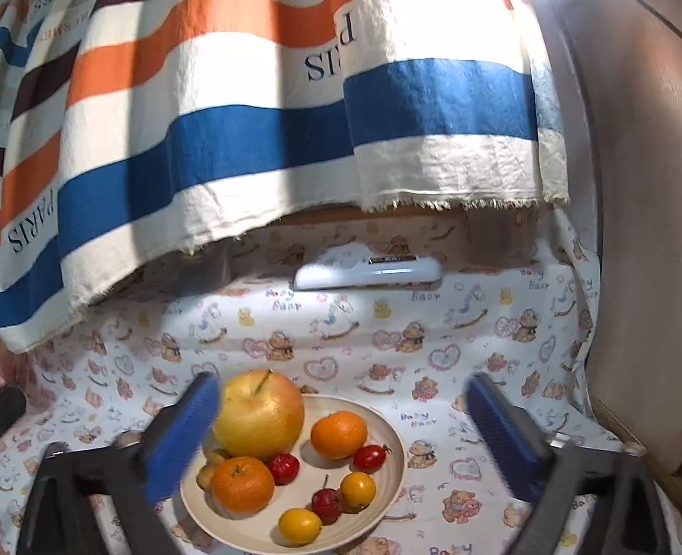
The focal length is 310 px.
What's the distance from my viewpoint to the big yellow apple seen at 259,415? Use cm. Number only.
22.2
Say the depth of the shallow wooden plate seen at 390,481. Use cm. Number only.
20.4
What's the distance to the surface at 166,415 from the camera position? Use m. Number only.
0.073
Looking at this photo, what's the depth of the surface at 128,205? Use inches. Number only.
9.4
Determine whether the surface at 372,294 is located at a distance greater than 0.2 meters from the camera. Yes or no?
yes
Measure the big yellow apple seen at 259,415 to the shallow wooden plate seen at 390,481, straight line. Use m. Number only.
0.119
